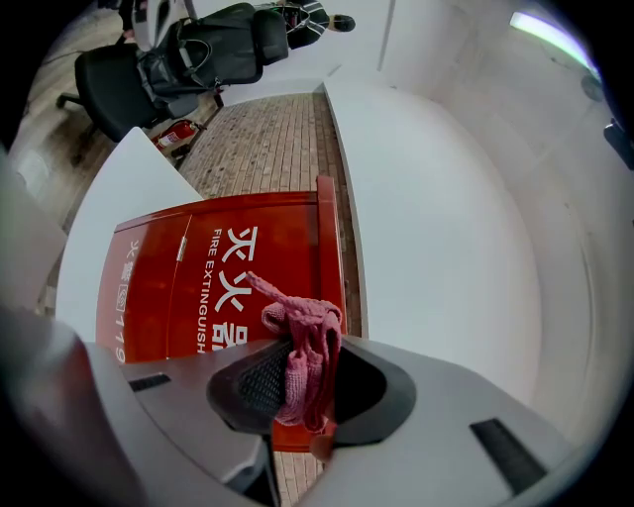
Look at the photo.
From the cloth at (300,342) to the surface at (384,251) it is 0.56 metres.
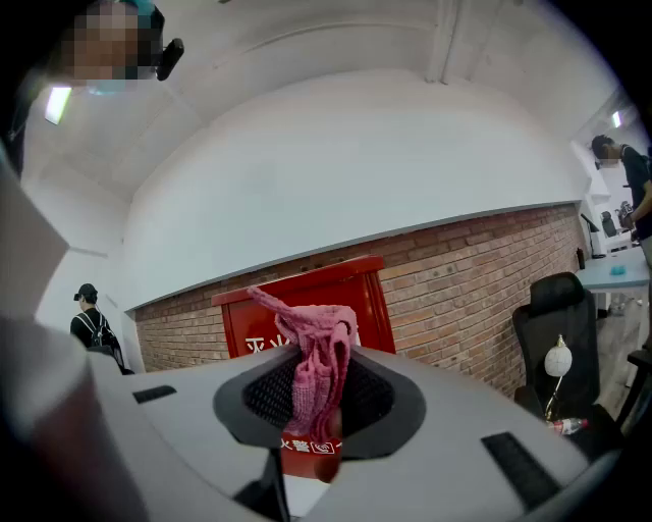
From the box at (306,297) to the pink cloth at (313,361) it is 0.17 metres.
